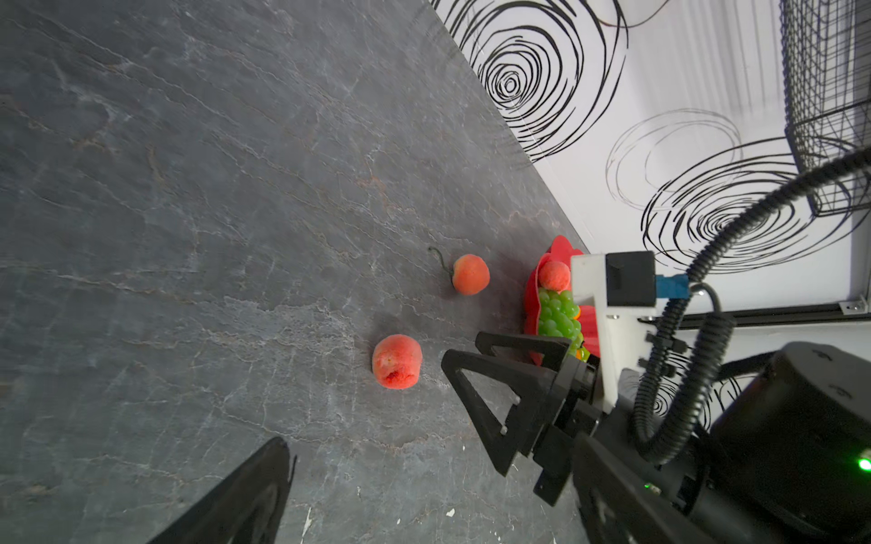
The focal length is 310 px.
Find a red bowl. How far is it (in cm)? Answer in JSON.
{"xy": [533, 307], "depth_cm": 39.9}
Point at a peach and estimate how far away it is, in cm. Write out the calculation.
Location: (397, 357)
Opposite edges: (372, 361), (421, 361)
Apparent span = 421 - 372 = 49 px
Real span: about 4.0 cm
Depth = focal length * real span / apparent span = 310 * 4.0 / 49 = 25.3 cm
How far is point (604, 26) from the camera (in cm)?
42.7
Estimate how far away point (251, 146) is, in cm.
22.4
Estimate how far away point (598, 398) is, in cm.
18.6
